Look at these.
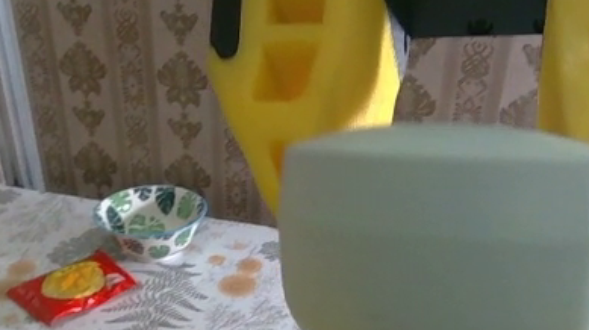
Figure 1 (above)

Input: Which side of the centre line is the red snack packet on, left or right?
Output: left
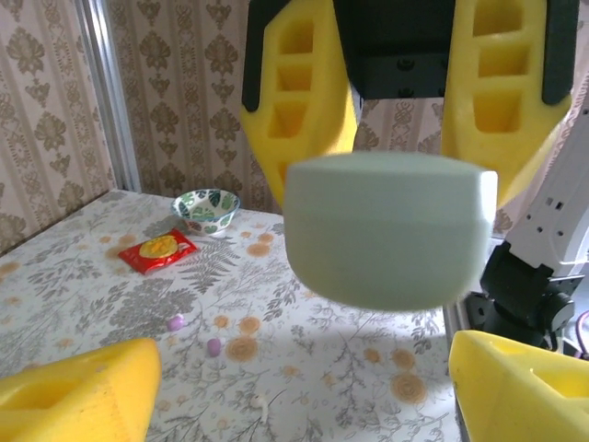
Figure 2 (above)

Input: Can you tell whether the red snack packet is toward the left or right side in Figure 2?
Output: left
